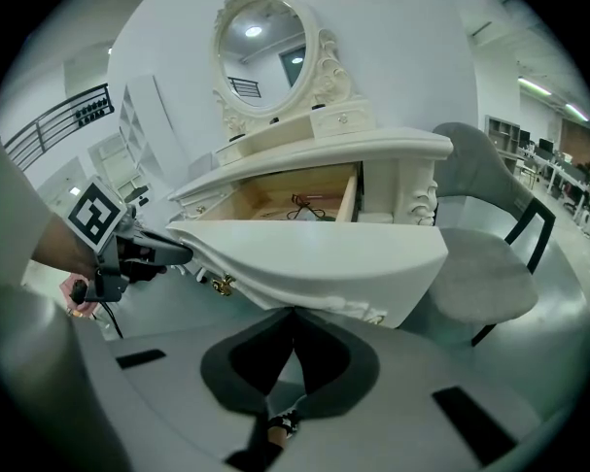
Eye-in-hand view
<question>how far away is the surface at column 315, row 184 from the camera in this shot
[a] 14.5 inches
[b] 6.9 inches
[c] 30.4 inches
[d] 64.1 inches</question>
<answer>a</answer>
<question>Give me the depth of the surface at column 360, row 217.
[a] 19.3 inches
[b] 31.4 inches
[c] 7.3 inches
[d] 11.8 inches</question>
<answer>d</answer>
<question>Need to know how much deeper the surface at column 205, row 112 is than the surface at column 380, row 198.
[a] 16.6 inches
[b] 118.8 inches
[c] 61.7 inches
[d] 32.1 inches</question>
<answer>a</answer>
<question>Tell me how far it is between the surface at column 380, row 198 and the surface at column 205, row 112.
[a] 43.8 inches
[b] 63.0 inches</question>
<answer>a</answer>
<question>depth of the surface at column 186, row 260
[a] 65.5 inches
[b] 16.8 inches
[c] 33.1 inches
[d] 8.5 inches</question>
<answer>d</answer>
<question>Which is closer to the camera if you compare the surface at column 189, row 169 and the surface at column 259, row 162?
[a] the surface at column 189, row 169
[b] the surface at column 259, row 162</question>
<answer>b</answer>
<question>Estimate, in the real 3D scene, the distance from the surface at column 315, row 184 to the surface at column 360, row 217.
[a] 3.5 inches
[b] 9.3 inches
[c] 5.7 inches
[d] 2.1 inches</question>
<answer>c</answer>
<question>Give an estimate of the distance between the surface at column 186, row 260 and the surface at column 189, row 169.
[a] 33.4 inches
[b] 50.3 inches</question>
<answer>b</answer>
